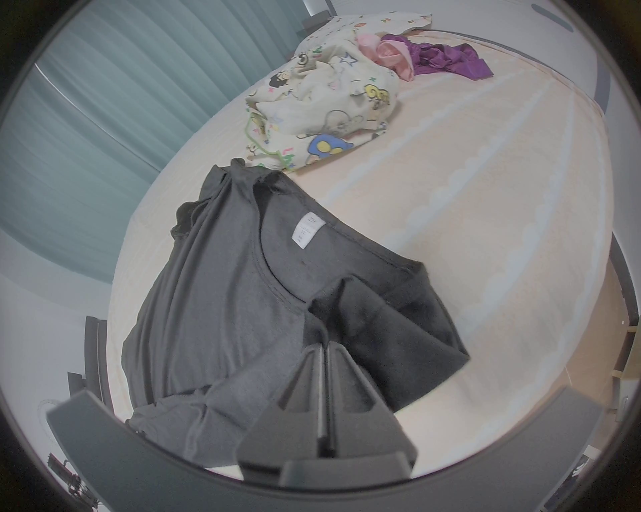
closer to viewer point (452,141) vs point (423,322) = point (423,322)
camera depth of point (412,243) (millimetres) = 119
proximity winner point (443,329) vs point (168,295) = point (443,329)
point (200,269) or point (425,128) farther away = point (200,269)
